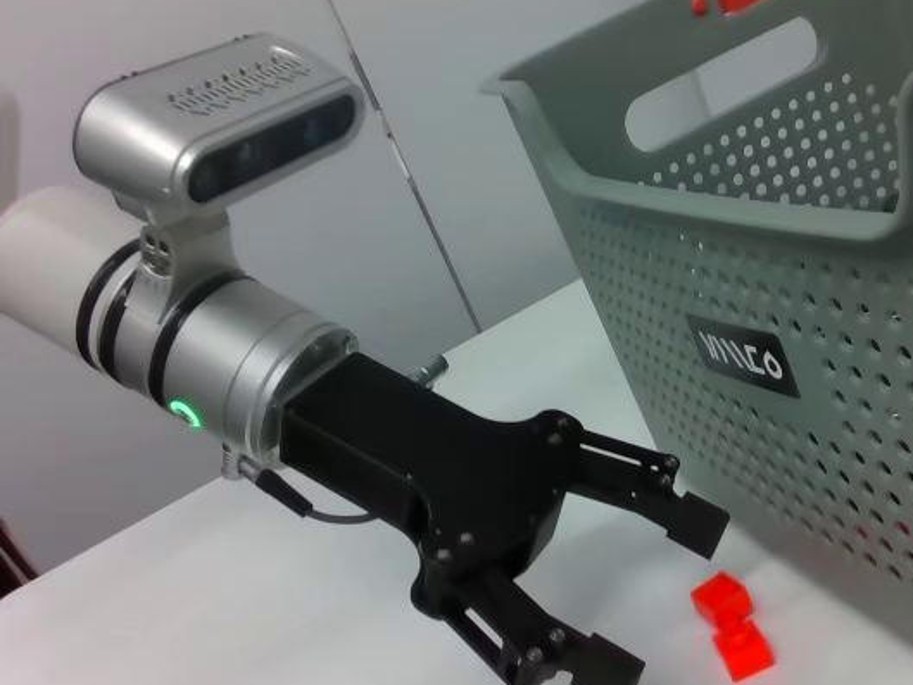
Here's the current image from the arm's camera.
- In this wrist-camera shot, is the red block at (722, 601) to the right or the left of the grey-green storage bin at (910, 449)? Answer in JSON.
- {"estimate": "left"}
- In the image, does the red block at (722, 601) appear up or down from the grey-green storage bin at (910, 449)? Answer in JSON.
- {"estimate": "down"}
- Hey, quick question: would the red block at (722, 601) be narrow enough for the gripper if the fingers open to 30 mm? Answer in JSON.
- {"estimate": true}
